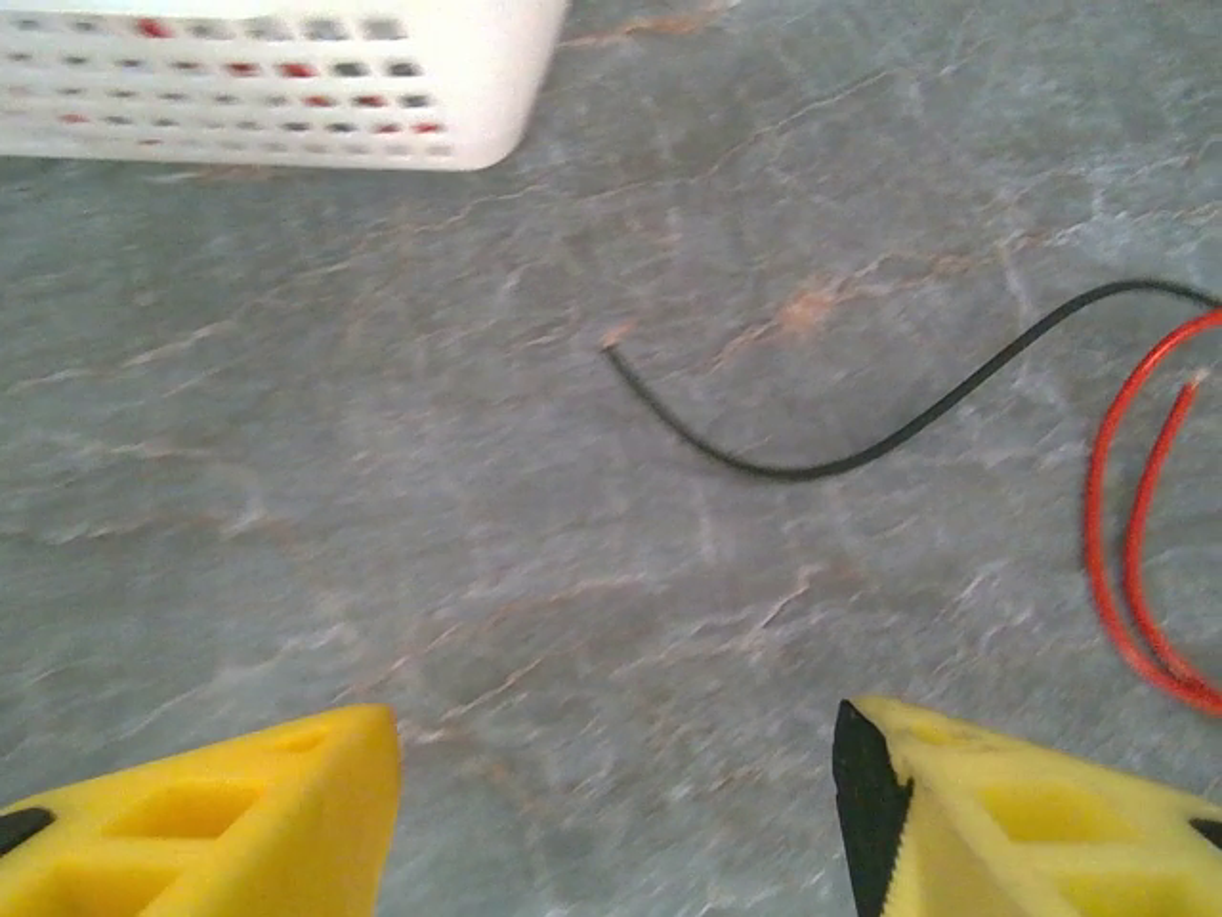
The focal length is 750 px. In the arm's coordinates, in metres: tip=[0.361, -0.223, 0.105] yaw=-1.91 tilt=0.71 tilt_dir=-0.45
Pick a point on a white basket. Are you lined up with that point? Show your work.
White basket: pixel (358, 85)
Going straight down, the gripper lands at: (581, 699)
Offset right in the image ≈ -0.051 m
Offset up in the image ≈ 0.129 m
Image right, in the arm's axes = (cos(yaw), sin(yaw)) = (cos(-1.91), sin(-1.91)) = (-0.333, -0.943)
Image up, in the arm's axes = (-sin(yaw), cos(yaw)) = (0.943, -0.333)
Move = offset right × image right + offset up × image up = -0.051 × (-0.333, -0.943) + 0.129 × (0.943, -0.333) = (0.139, 0.005) m
Target = tip + move = (0.361, -0.223) + (0.139, 0.005) = (0.500, -0.218) m
Length of the move = √(0.139² + 0.005²) = 0.139 m
Lined up (within 0.02 m)? 0.139 ≥ 0.02, so no
